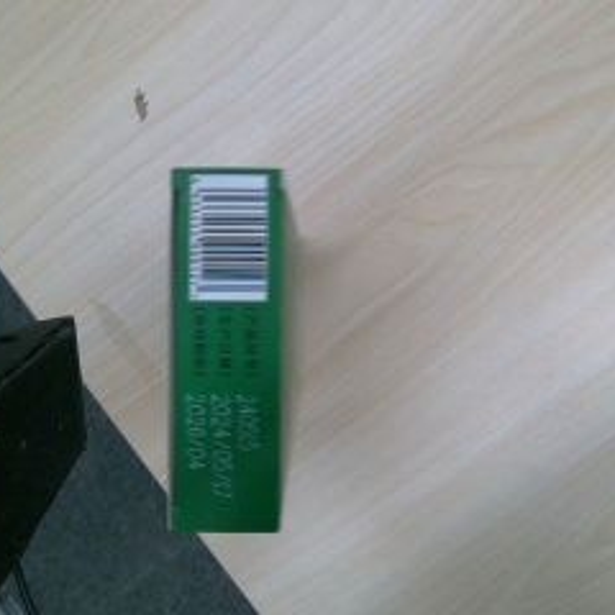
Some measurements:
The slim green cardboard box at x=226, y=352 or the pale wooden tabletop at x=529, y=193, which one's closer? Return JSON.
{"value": "slim green cardboard box"}
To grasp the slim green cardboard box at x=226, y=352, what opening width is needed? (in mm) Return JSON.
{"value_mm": 27}
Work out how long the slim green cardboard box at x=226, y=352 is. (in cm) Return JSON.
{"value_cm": 9.1}
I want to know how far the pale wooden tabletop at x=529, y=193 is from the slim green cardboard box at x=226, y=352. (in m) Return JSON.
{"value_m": 0.196}
